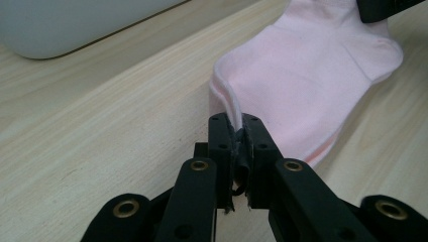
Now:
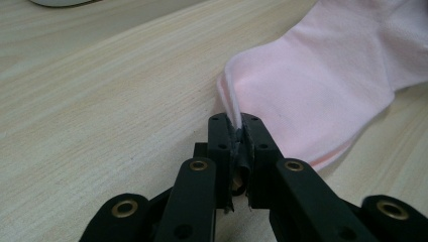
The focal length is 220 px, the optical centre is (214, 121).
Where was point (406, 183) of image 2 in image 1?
hidden
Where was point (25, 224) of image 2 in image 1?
out of view
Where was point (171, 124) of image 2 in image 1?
[154, 178]
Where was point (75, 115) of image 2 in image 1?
[66, 175]
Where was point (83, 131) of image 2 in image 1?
[74, 191]
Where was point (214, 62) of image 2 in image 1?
[195, 106]
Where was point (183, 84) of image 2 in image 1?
[165, 133]
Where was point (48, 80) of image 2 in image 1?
[41, 139]
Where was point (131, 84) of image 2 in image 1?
[117, 137]
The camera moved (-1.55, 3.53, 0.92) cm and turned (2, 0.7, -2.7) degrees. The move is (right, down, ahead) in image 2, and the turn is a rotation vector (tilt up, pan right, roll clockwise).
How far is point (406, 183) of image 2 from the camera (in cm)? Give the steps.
Match in image 1: hidden, so can't triangulate
Depth ≈ 11.9 cm
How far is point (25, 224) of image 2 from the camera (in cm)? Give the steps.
Match in image 1: out of view, so can't triangulate
Depth ≈ 8.8 cm
